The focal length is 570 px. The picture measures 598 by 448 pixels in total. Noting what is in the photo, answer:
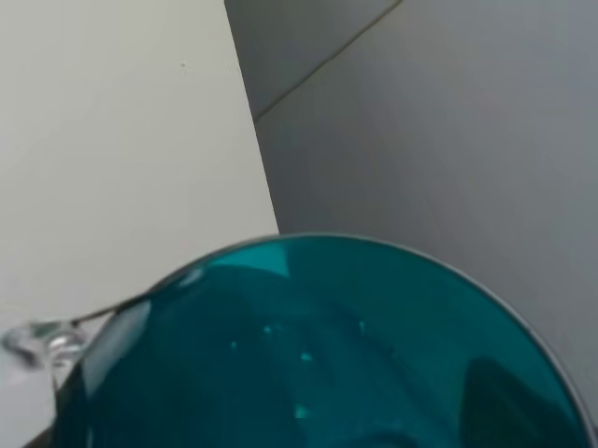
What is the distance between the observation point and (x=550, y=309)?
375mm

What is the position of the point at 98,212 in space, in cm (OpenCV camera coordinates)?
(-9.9, -0.6, 28.0)

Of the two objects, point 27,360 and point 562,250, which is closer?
point 27,360

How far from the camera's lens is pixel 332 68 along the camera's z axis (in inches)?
19.35

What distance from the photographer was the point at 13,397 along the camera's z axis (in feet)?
0.74

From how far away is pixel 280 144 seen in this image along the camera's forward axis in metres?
0.54

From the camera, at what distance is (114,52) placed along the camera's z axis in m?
0.32

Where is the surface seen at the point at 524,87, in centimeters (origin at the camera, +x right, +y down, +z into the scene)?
(14.9, -9.2, 38.3)

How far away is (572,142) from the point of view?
364mm

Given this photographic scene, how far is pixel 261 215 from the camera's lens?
0.36 metres

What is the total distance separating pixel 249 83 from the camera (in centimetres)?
56.2

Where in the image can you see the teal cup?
(318, 355)

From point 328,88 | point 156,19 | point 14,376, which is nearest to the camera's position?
point 14,376

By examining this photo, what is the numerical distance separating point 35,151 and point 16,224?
39 millimetres

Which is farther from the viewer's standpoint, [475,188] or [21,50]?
[475,188]

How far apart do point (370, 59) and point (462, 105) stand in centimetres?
9.2

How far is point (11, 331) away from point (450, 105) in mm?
321

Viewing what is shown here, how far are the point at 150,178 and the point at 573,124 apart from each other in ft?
0.86
